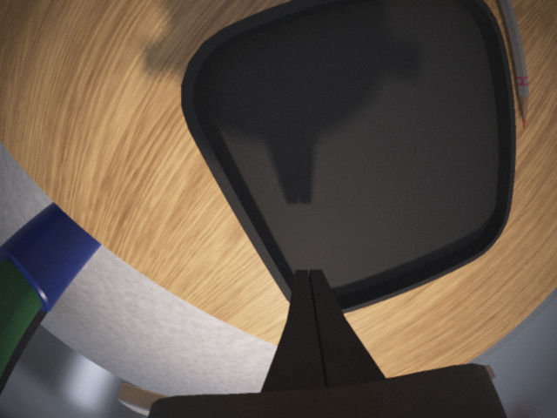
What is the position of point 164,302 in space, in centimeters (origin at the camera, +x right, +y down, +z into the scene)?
(-68.6, 56.5, 124.9)

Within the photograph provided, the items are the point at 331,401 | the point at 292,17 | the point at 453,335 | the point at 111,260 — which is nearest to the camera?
the point at 331,401

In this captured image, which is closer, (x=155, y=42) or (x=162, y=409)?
(x=162, y=409)

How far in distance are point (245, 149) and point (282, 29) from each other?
0.164 feet

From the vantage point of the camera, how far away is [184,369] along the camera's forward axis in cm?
178.5

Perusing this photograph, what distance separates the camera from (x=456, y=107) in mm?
80

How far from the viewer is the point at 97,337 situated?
5.478 ft

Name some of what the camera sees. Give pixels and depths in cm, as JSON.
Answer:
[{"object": "tray", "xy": [359, 138], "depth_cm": 9.0}]

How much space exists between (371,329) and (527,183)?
16.3 cm

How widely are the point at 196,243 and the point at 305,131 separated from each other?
7.9 centimetres

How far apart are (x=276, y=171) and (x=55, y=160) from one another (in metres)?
0.133

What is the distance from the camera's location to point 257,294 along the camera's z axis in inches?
5.47

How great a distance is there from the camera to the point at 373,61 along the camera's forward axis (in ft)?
0.244

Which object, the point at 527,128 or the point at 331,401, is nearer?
the point at 331,401

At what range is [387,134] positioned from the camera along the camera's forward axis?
0.089m

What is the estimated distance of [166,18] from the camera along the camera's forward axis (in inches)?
2.66

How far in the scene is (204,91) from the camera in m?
0.082

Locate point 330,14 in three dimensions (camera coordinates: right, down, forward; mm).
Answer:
(19, -72, 66)
